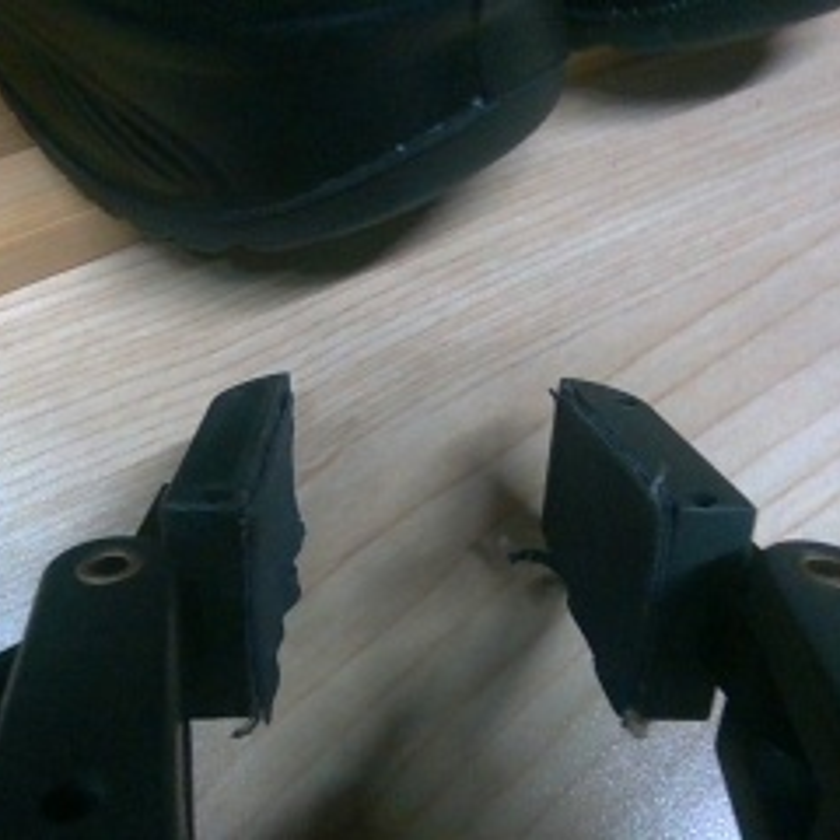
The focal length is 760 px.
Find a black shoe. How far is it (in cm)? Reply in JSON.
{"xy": [257, 124], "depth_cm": 9.6}
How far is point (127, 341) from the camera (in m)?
0.126
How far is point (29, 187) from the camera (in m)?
0.129
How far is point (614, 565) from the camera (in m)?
0.077
